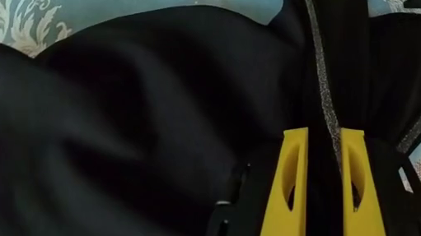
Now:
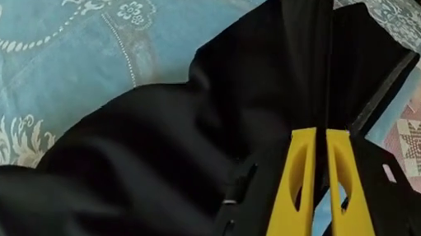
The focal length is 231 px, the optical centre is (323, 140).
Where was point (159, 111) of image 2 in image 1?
[229, 41]
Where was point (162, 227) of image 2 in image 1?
[194, 188]
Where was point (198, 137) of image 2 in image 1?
[269, 89]
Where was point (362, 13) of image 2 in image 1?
out of view
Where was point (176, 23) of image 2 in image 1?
out of view
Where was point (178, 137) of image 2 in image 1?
[245, 80]
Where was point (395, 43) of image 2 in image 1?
out of view
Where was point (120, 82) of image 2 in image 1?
out of view
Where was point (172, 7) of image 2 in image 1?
out of view
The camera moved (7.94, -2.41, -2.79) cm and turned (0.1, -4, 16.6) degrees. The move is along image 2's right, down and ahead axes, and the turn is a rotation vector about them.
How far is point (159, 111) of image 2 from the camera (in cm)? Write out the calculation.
Match in image 1: (229, 41)
Lens distortion: too large to triangulate
Depth by eye ≈ 18.7 cm
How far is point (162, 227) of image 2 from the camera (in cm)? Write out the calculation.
Match in image 1: (194, 188)
Lens distortion: too large to triangulate
Depth by eye ≈ 16.4 cm
